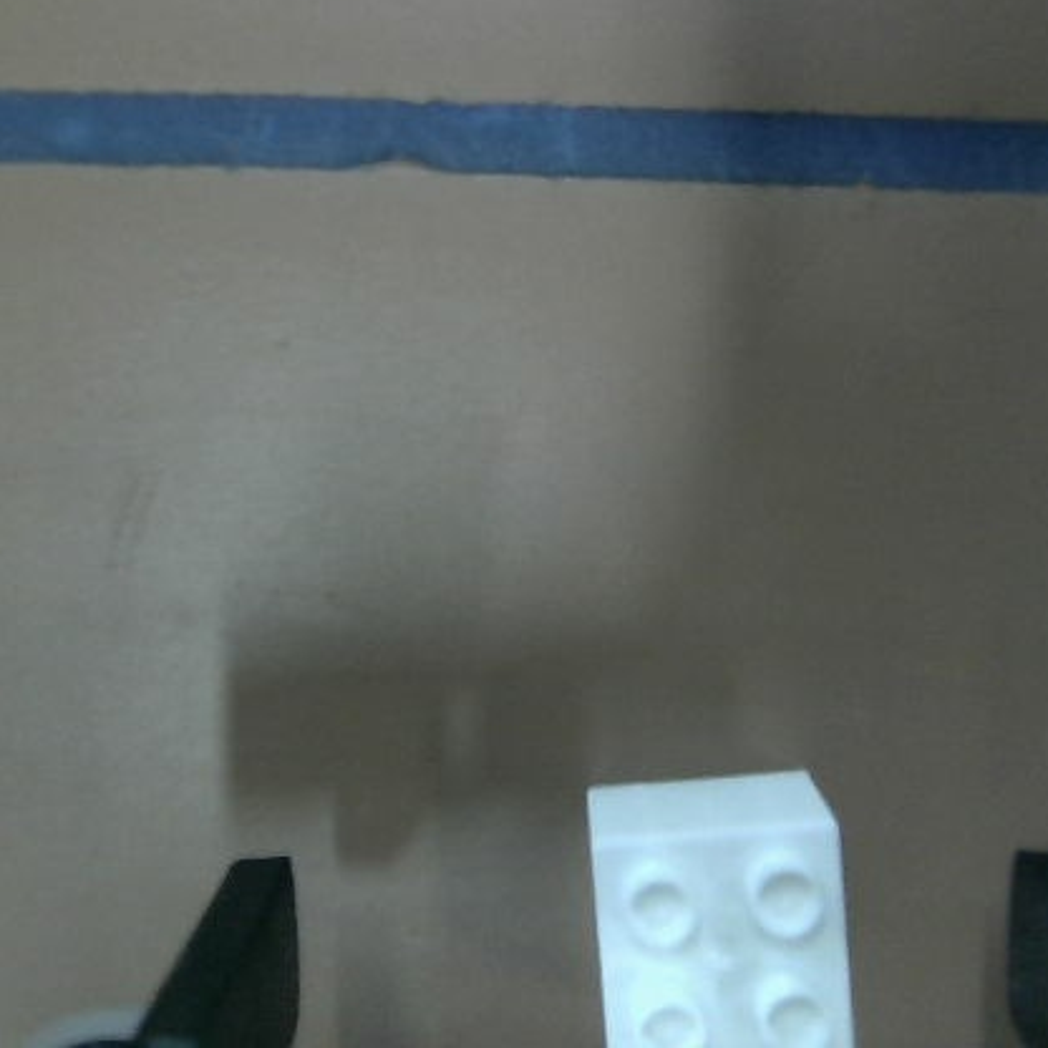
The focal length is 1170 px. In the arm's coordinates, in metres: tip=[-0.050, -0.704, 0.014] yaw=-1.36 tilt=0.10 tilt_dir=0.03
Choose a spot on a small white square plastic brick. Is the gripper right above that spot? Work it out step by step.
Small white square plastic brick: pixel (721, 915)
Spot straight below the gripper: (658, 867)
Offset right in the picture ≈ 0.007 m
Offset up in the picture ≈ -0.004 m
Picture right, in the arm's axes = (cos(yaw), sin(yaw)) = (cos(-1.36), sin(-1.36)) = (0.209, -0.978)
Picture up, in the arm's axes = (-sin(yaw), cos(yaw)) = (0.978, 0.209)
Move = offset right * picture right + offset up * picture up = 0.007 * (0.209, -0.978) + (-0.004) * (0.978, 0.209) = (-0.002, -0.008) m
Target = tip + move = (-0.050, -0.704) + (-0.002, -0.008) = (-0.052, -0.712) m
Length of the move = sqrt((-0.002)^2 + (-0.008)^2) = 0.008 m
Lined up (within 0.02 m)? 0.008 < 0.02, so yes
